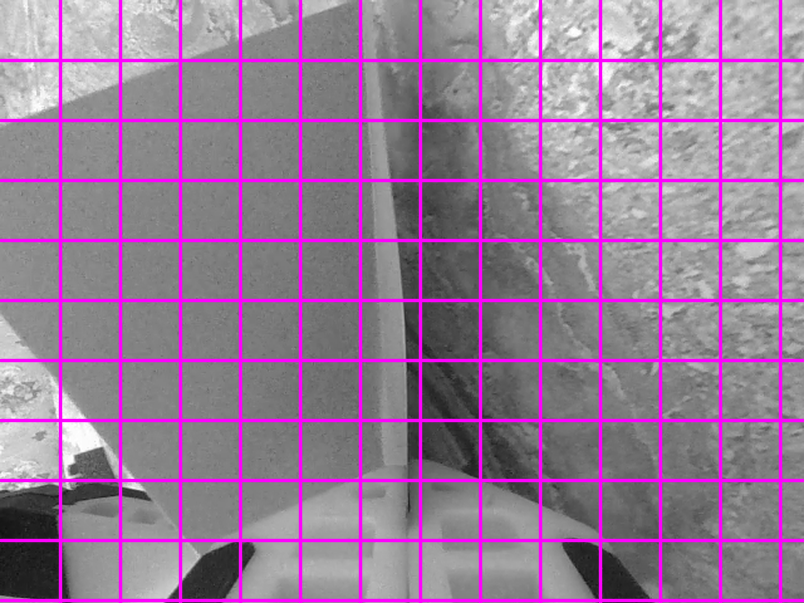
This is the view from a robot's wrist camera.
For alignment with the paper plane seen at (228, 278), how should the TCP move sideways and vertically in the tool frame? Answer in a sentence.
The gripper is lined up with the paper plane seen at (228, 278) once it moves 0.034 m to the left and 0.036 m up.
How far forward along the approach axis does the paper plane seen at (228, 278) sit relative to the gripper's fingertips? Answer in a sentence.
Only counting the approach direction, the paper plane seen at (228, 278) is forward of the fingertip plane by 0.017 m.
